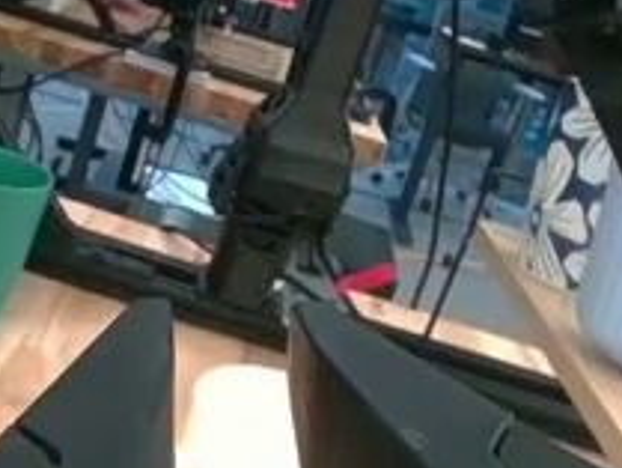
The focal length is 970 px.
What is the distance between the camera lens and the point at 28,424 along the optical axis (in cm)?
7.3

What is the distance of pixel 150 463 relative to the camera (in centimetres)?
7.0

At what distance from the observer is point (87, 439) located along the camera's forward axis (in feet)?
0.23

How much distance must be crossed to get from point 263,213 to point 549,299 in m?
0.24

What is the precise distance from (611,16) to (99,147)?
2.98 m

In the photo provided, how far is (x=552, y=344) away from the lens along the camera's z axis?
46.5cm

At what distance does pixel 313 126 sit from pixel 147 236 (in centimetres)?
21.0

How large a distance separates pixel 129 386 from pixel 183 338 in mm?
608

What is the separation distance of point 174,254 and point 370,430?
70.7cm

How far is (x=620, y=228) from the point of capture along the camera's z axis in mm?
421

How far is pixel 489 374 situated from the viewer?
0.76 metres

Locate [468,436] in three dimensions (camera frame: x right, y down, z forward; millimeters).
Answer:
(12, 15, 78)

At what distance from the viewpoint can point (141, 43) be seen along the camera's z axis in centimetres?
175.2

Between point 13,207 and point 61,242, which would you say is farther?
point 61,242

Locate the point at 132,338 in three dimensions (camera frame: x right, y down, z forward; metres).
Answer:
(-0.017, 0.010, 0.092)

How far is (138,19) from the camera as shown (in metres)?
1.84

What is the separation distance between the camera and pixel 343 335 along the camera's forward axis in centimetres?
9.8

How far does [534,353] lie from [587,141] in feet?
1.19

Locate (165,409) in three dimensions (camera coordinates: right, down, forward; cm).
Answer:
(-1.2, 1.5, 8.0)
